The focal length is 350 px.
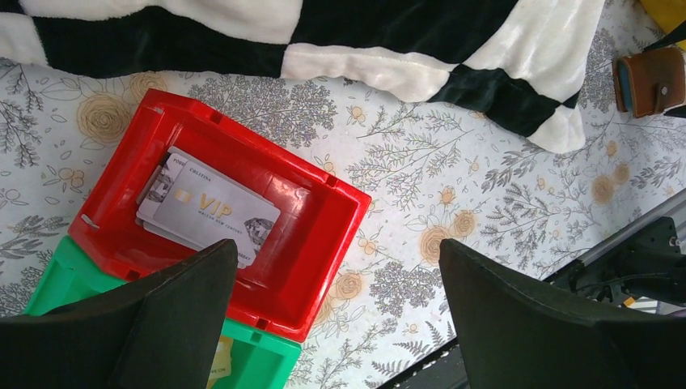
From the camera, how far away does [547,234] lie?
1.401 feet

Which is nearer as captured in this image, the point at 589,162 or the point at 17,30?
the point at 17,30

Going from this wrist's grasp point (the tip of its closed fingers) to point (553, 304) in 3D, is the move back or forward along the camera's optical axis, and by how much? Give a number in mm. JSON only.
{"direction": "back", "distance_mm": 73}

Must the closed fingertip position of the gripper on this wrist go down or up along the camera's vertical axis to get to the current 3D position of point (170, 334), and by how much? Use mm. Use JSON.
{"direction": "down", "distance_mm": 17}

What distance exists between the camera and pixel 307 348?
335 millimetres

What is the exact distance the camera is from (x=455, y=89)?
0.331 metres

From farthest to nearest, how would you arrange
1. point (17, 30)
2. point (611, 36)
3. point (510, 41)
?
1. point (611, 36)
2. point (510, 41)
3. point (17, 30)

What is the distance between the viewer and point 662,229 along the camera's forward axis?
48.0cm

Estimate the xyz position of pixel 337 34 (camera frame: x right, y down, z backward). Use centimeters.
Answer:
(-0.5, -11.2, -23.7)

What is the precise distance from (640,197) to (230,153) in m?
0.542

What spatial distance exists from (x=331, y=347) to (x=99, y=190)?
243 millimetres

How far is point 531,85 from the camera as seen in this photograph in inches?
13.42

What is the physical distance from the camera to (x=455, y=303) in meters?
0.129

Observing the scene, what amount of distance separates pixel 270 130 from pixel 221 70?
2.68 inches

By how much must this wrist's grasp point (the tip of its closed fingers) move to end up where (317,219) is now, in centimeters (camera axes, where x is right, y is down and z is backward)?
(-2.1, -0.1, -15.3)

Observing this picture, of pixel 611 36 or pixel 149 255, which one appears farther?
pixel 611 36

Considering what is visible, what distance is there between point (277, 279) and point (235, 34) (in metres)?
0.198

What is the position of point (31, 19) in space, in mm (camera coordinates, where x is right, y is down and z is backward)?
(-168, -95, -185)

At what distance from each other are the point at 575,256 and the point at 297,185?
37.3 cm

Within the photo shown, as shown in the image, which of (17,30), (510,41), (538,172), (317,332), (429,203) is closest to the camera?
(17,30)

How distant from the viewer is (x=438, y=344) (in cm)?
38.3

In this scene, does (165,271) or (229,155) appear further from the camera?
(229,155)

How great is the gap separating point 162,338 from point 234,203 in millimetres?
210

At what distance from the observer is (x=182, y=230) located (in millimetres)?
279

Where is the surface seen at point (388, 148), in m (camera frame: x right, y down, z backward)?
(0.045, -0.050, -0.353)

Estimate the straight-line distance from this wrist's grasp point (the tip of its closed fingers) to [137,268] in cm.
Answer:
15.0

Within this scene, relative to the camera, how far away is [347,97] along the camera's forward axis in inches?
13.26
